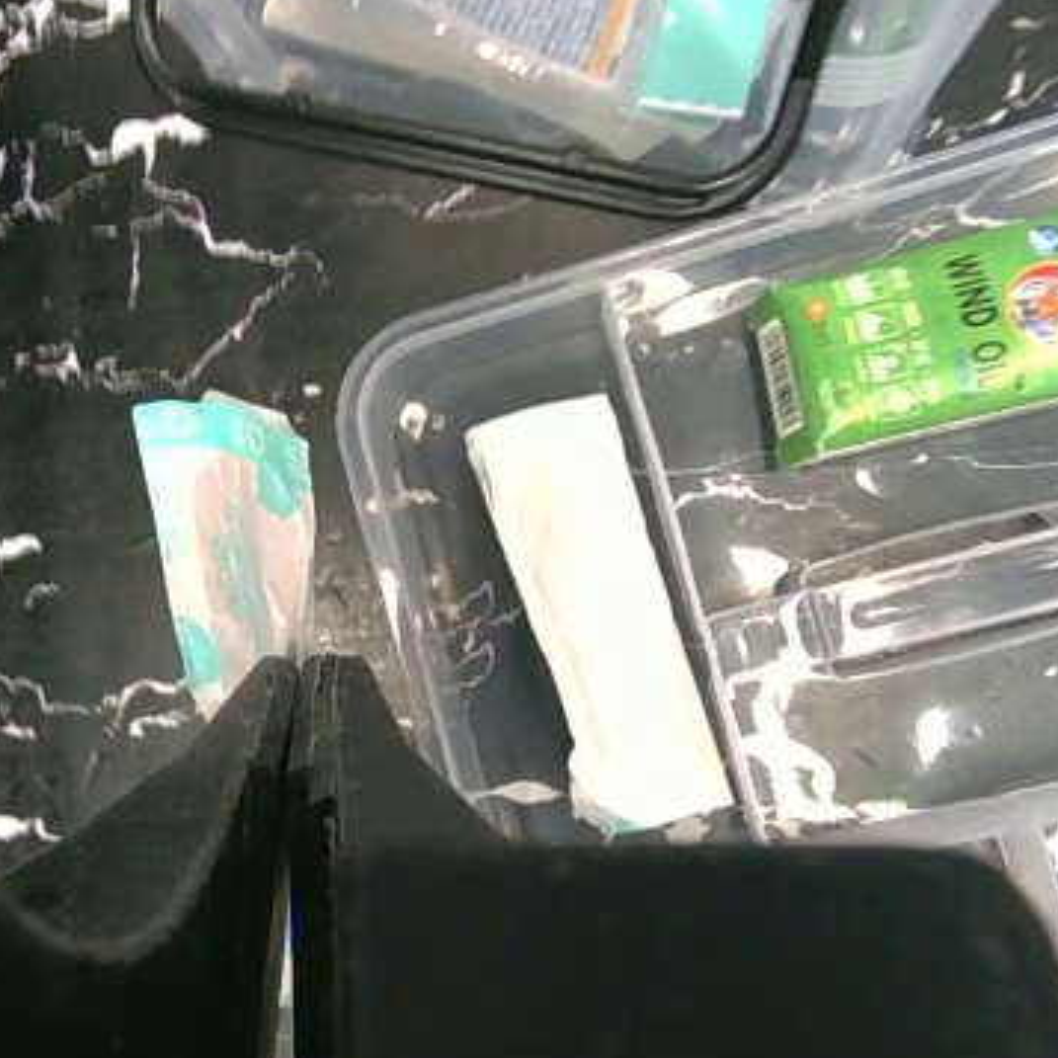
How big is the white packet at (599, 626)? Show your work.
Physical size ≈ 8.8 cm
Edges: (534, 407), (659, 824)
Size in the image = √((659 − 534)² + (824 − 407)²) = 435 px
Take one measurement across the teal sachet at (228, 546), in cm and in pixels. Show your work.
Physical size ≈ 2.0 cm
Edges: (160, 560), (311, 531)
Size in the image = √((311 − 160)² + (560 − 531)²) = 154 px
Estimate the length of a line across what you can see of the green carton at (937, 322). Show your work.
Physical size ≈ 3.3 cm
Edges: (920, 251), (961, 424)
Size in the image = √((961 − 920)² + (424 − 251)²) = 178 px
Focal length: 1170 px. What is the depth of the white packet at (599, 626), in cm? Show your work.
Depth = focal length × physical size / size in the image = 1170 × 8.8 / 435 = 23.7 cm
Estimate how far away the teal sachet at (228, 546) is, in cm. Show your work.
Depth = focal length × physical size / size in the image = 1170 × 2.0 / 154 = 15.2 cm
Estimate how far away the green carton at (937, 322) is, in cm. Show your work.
Depth = focal length × physical size / size in the image = 1170 × 3.3 / 178 = 21.7 cm
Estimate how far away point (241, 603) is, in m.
0.15
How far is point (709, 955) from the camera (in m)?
0.03
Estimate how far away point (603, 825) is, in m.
0.24
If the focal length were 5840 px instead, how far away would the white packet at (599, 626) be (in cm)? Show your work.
Depth = focal length × physical size / size in the image = 5840 × 8.8 / 435 = 118.1 cm
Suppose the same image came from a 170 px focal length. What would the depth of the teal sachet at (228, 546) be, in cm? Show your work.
Depth = focal length × physical size / size in the image = 170 × 2.0 / 154 = 2.2 cm
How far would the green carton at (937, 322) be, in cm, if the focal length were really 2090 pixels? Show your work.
Depth = focal length × physical size / size in the image = 2090 × 3.3 / 178 = 38.7 cm
